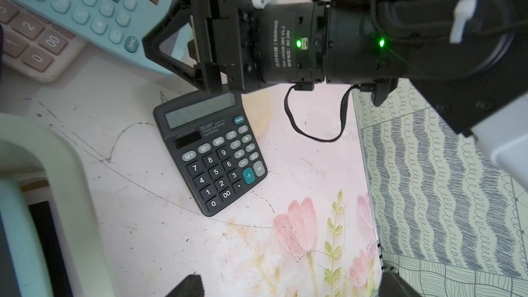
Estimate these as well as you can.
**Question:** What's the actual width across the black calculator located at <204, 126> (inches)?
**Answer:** 4.6 in

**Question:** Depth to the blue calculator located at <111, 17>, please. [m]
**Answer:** About 0.225 m.

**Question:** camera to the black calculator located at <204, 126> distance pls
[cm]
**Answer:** 27.8 cm or so.

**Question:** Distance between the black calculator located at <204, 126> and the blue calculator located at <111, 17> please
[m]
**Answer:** Straight line: 0.139 m.

